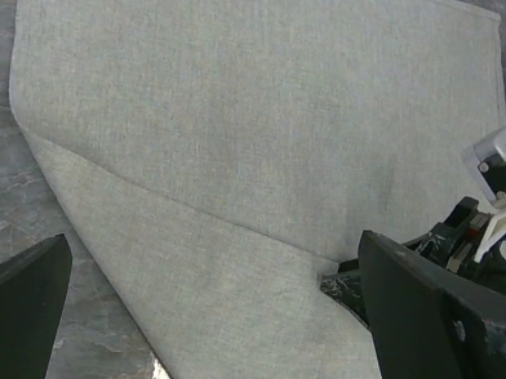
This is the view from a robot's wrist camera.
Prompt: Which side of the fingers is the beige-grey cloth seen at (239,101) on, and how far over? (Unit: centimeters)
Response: right by 1.9 centimetres

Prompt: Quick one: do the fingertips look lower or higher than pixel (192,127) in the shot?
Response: lower

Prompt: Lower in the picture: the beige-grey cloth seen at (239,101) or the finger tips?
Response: the finger tips

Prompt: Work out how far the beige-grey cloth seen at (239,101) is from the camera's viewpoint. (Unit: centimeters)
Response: 41.9 centimetres

